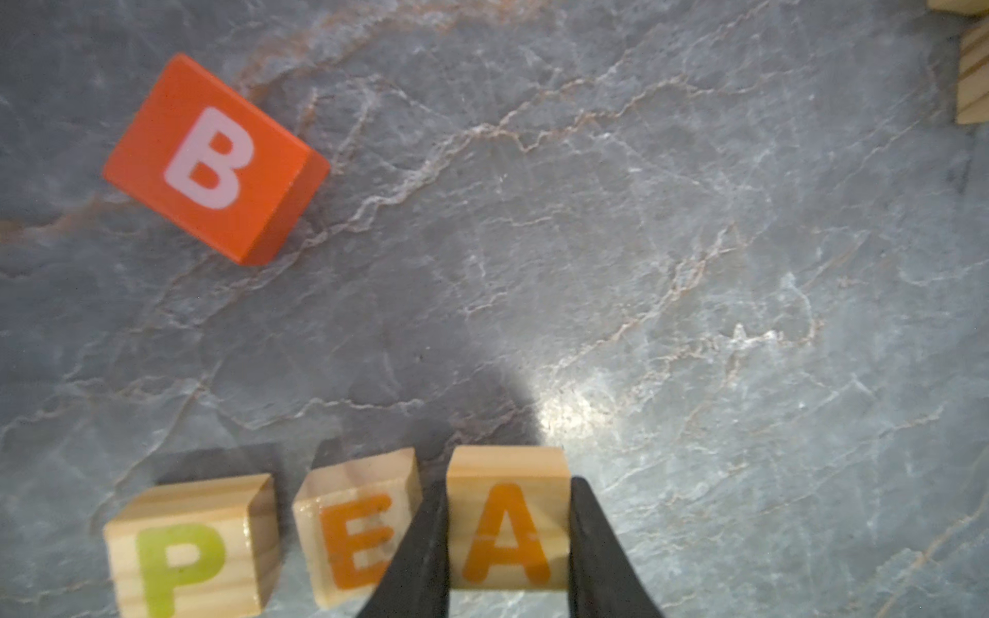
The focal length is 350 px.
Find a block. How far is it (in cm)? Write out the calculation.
Location: (204, 159)
Edge pixels: (179, 225), (255, 106)
Apparent size = √((255 - 179)² + (225 - 106)²) = 141 px
Actual size ≈ 2.8 cm
Depth = focal length · actual size / apparent size = 350 · 2.8 / 141 = 7.0 cm
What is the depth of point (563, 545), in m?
0.082
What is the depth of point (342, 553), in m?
0.088
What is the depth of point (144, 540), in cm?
7.9
